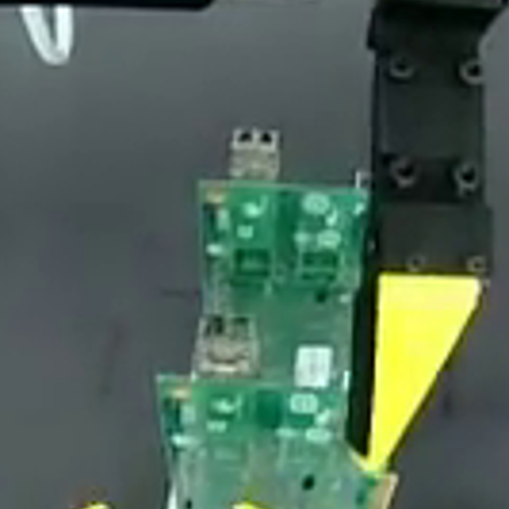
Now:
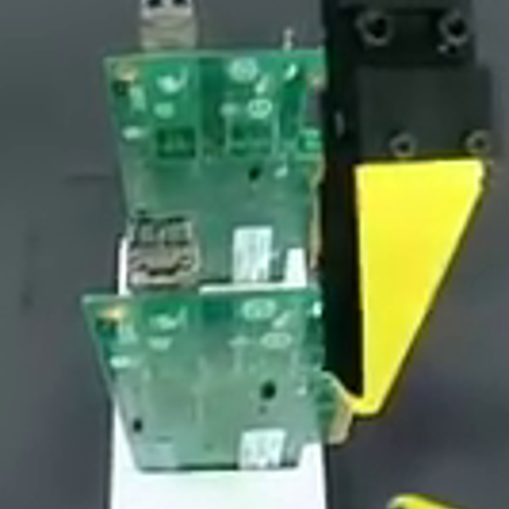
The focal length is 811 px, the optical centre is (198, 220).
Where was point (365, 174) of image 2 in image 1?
[384, 284]
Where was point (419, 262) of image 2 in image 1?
[421, 360]
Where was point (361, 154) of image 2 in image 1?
[382, 268]
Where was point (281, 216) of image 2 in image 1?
[339, 338]
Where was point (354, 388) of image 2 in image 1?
[361, 446]
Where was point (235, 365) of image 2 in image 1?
[280, 455]
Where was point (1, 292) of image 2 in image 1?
[81, 383]
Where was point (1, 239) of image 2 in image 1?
[87, 336]
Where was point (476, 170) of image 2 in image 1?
[474, 286]
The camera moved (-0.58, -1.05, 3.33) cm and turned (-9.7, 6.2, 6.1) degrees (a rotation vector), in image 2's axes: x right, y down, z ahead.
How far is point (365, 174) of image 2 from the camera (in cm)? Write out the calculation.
In image 1: (384, 284)
Lens distortion: small
Without the rotation = (384, 284) rotated by (9.7, -6.2, -6.1) degrees = (292, 131)
Parallax in x = 292 − 365 = -73 px
Pixels from centre = 292 − 198 = 94 px
Depth = (focal length × move right − pixels from centre × move ahead) ÷ parallax = (811 × (-0.58) − 94 × 3.33) ÷ (-73) = (-470.38 − 313.02) ÷ (-73) = -783.4 ÷ (-73) = 10.7 cm
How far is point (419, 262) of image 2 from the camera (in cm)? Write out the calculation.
In image 1: (421, 360)
Lens distortion: too large to triangulate
Depth by eye ≈ 11.1 cm
